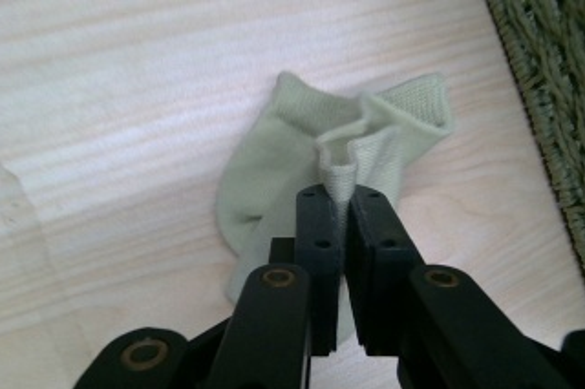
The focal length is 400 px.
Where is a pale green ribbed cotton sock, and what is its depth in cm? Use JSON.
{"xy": [340, 141], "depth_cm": 13.5}
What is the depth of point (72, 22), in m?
0.140
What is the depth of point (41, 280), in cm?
13.4
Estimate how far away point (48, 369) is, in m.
0.132
